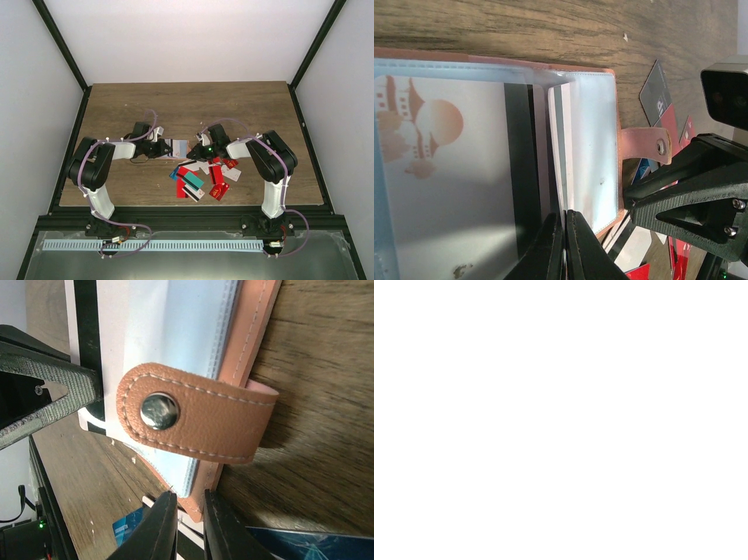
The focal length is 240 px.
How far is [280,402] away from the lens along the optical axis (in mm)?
72

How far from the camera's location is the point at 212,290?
0.245ft

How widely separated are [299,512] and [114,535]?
164 millimetres

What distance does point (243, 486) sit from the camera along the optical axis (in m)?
0.086

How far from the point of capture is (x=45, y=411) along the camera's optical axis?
127 mm

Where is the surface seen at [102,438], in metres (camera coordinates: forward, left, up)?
(0.193, 0.067, -0.015)

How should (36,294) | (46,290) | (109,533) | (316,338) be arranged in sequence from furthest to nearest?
(36,294) → (46,290) → (109,533) → (316,338)

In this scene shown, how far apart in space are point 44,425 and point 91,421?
24 mm

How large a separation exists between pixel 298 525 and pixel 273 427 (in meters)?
0.029

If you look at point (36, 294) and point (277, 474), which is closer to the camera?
point (277, 474)

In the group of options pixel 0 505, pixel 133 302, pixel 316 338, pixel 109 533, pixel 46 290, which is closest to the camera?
pixel 316 338

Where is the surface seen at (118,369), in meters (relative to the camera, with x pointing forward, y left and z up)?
(0.117, 0.033, 0.025)

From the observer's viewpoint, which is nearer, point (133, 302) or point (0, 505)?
point (133, 302)

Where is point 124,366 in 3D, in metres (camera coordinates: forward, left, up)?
(0.114, 0.029, 0.025)

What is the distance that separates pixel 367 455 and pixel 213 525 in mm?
43

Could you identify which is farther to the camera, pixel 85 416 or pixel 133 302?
pixel 85 416

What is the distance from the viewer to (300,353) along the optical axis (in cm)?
6.6

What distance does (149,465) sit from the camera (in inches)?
5.20

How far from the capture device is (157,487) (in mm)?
132

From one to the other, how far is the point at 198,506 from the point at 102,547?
6.38 inches

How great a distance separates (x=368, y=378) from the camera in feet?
0.180

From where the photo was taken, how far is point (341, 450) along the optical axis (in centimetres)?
6.0
